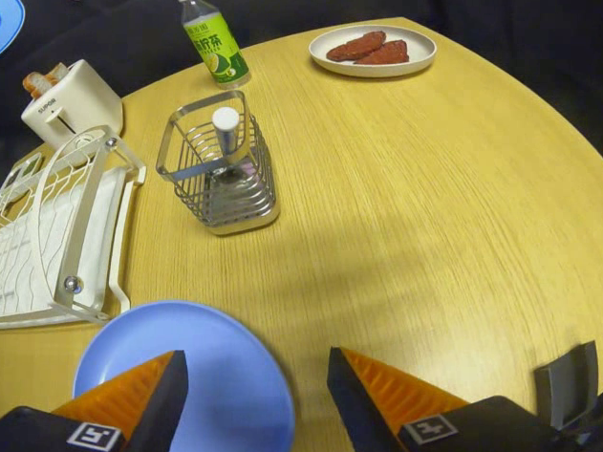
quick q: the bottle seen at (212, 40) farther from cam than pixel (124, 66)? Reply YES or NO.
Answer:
NO.
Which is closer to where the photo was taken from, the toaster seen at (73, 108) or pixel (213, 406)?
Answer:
Pixel (213, 406).
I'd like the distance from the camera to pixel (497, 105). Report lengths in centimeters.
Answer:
28.8 cm.
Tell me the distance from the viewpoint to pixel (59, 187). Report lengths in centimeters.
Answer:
40.6 cm.
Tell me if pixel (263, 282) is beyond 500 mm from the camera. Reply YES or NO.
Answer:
NO.
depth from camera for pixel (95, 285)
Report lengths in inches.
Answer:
9.7 in.
